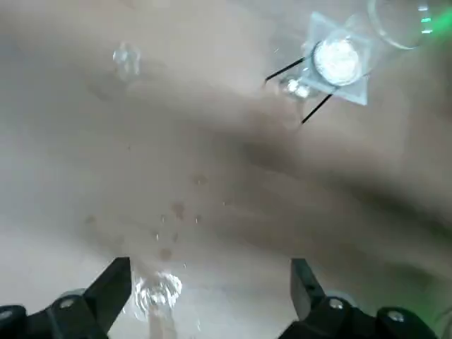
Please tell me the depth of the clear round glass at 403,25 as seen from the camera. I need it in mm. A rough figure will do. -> 693 mm
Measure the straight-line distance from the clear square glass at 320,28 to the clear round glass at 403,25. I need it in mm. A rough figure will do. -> 414 mm
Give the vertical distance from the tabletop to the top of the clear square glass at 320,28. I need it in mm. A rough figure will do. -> 135 mm
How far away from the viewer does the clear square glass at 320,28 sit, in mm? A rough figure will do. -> 443 mm
